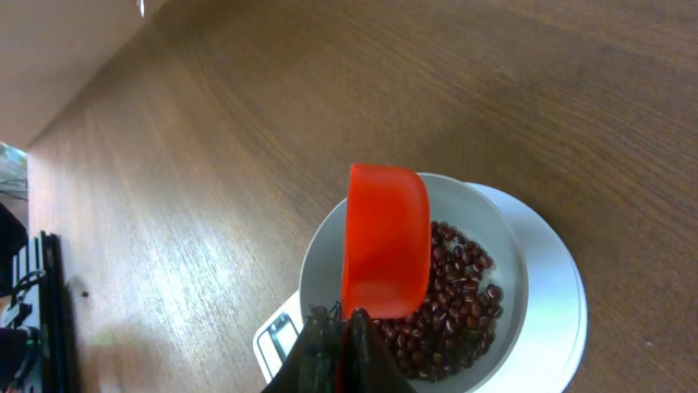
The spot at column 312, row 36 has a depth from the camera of 454mm.
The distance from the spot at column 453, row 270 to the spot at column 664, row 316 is 117mm.
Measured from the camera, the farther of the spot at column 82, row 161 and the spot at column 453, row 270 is the spot at column 82, row 161.
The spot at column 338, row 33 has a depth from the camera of 432mm.
